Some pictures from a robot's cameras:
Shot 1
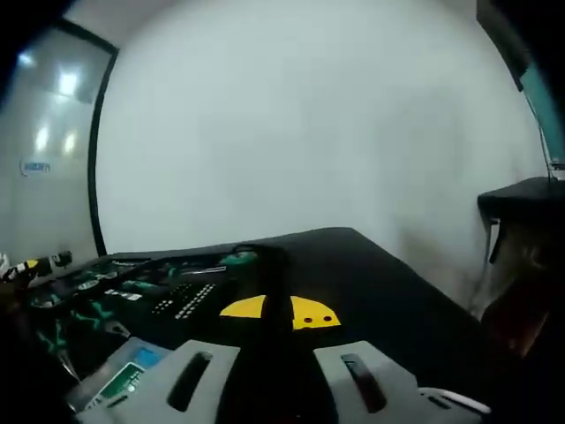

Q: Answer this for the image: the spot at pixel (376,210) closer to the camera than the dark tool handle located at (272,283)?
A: No.
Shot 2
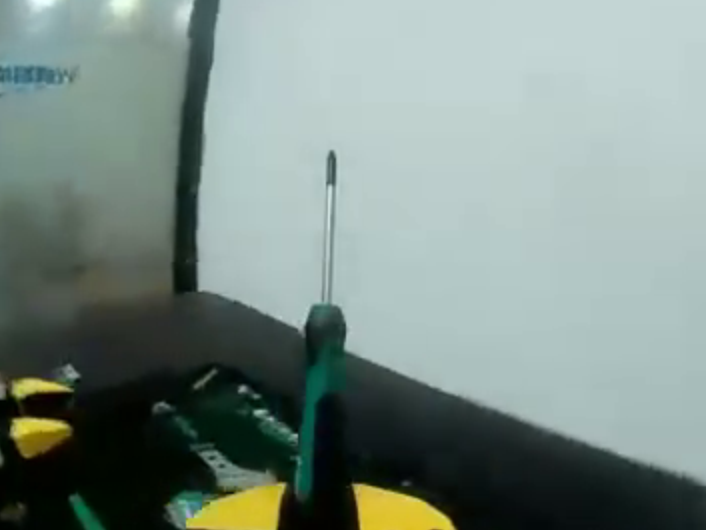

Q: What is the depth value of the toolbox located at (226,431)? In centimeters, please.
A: ~41.1 centimeters.
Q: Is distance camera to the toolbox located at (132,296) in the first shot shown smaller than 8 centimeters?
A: No.
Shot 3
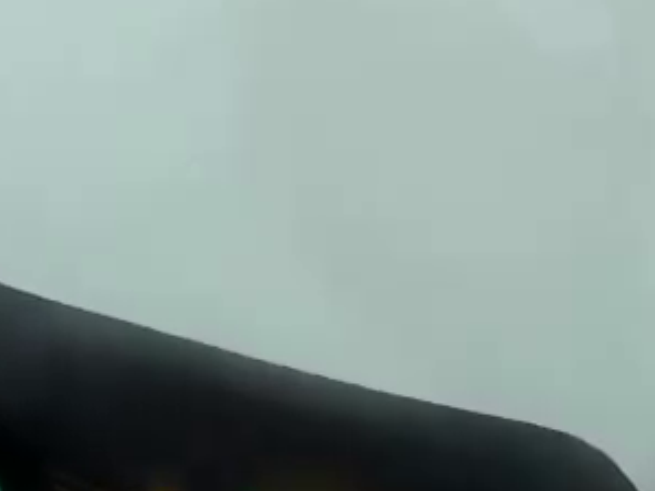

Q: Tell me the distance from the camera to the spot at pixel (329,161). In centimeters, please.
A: ~35.7 centimeters.
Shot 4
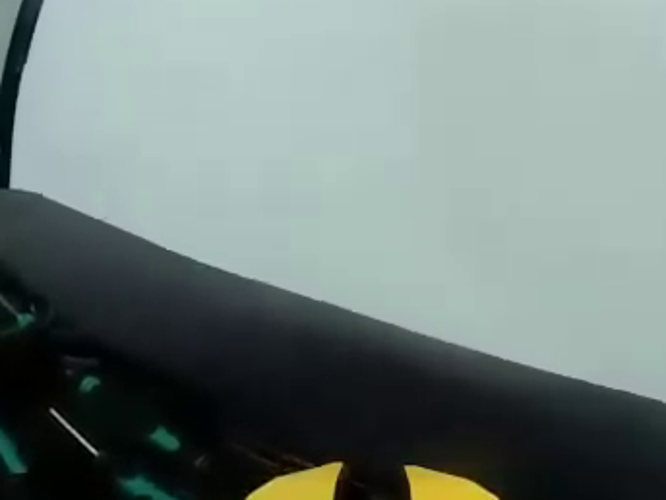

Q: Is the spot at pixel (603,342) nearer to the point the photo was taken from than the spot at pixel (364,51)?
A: Yes.
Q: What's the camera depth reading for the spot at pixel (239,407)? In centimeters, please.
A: ~17.6 centimeters.
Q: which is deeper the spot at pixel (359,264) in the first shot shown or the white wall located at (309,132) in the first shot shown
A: The white wall located at (309,132) in the first shot shown.
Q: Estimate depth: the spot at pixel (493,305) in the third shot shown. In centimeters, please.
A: ~35.8 centimeters.
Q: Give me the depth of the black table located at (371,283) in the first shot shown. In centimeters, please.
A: ~16.8 centimeters.
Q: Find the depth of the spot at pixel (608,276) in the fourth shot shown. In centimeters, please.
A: ~28.7 centimeters.
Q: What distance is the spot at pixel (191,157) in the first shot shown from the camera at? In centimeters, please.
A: ~58.7 centimeters.
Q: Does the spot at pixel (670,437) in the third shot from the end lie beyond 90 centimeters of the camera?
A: No.
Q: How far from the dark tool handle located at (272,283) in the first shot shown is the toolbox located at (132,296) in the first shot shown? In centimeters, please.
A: ~19.6 centimeters.
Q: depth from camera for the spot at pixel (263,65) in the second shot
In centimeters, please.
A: ~81.6 centimeters.
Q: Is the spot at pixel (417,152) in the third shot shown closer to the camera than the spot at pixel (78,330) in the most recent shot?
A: No.
